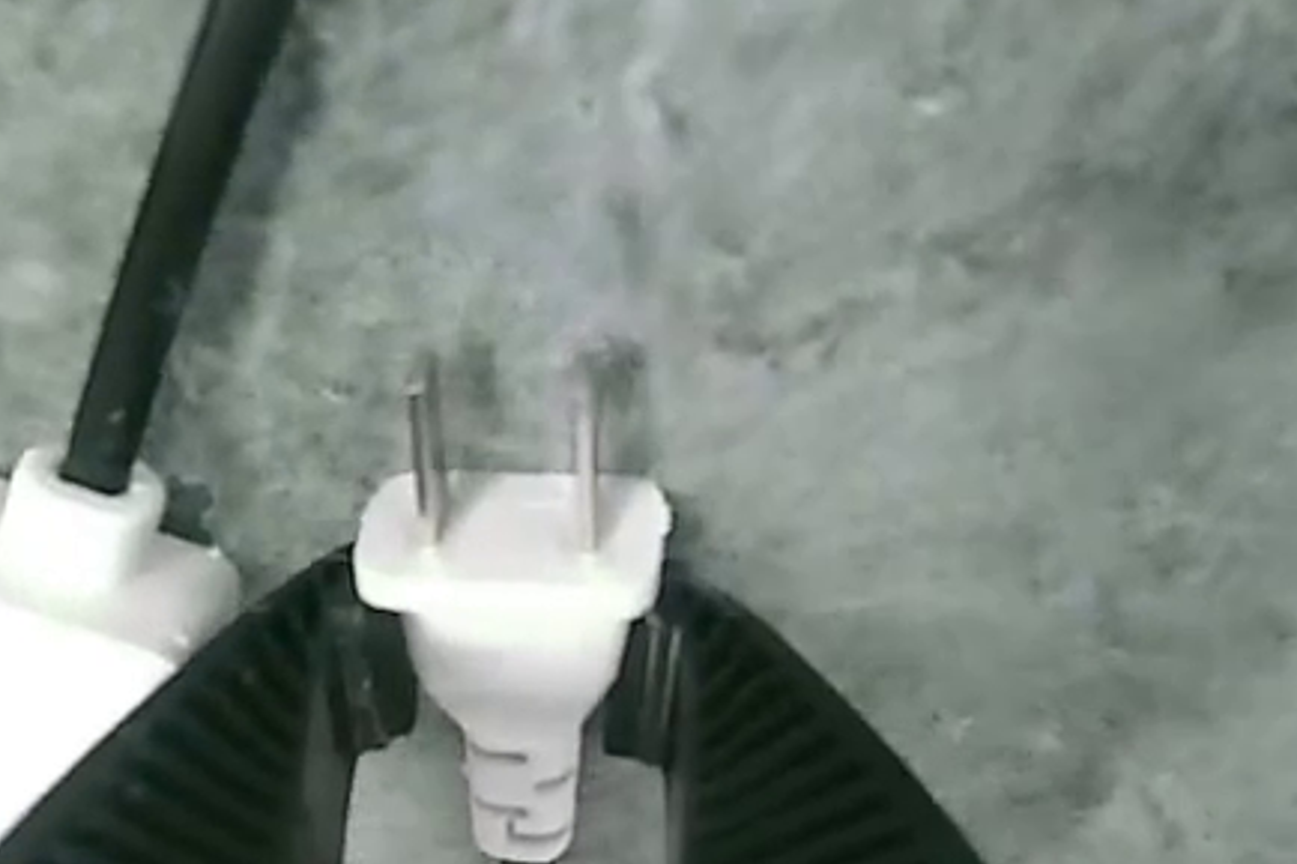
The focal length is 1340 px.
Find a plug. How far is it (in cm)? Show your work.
Position in the image: (521, 575)
Opposite edges: (355, 546), (626, 640)
Apparent size = √((626 - 355)² + (640 - 546)²) = 287 px
True size ≈ 2.3 cm
Depth = focal length · true size / apparent size = 1340 · 2.3 / 287 = 10.7 cm
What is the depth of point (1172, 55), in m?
0.096
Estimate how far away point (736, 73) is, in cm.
9.8
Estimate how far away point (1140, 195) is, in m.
0.101
